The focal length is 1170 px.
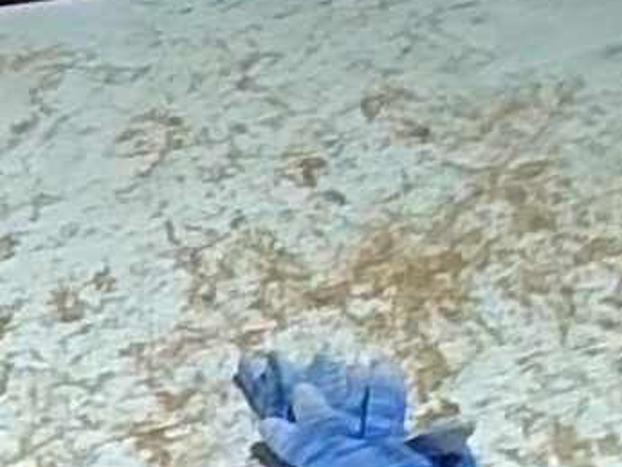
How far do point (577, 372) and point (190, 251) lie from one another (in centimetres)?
30.3

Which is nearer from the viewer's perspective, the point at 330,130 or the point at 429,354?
the point at 429,354

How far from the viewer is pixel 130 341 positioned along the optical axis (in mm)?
796

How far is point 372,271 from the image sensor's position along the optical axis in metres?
0.917

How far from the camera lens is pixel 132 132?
1101 mm

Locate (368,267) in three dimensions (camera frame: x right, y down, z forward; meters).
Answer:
(0.045, 0.027, 0.924)

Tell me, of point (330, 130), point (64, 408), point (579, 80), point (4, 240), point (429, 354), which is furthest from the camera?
point (579, 80)

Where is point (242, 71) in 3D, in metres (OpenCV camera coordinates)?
(-0.074, -0.176, 1.266)

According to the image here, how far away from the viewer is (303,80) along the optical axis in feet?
4.152

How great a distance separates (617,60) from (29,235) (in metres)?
0.772

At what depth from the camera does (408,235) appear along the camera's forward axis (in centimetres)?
97.3

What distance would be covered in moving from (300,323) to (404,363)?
8.4 cm

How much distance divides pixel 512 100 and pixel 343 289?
1.489ft

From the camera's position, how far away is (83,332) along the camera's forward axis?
795 millimetres

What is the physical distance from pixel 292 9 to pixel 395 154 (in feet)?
1.395

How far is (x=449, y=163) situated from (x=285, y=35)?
0.363 meters

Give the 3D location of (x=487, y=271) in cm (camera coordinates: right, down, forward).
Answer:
(13.7, 3.0, 93.1)

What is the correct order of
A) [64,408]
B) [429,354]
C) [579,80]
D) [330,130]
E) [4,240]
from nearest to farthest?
[64,408] < [429,354] < [4,240] < [330,130] < [579,80]

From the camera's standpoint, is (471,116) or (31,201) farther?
(471,116)

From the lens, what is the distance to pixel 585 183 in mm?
1080

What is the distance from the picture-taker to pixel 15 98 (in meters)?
1.158

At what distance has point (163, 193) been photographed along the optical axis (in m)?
0.998

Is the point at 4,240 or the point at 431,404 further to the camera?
the point at 4,240
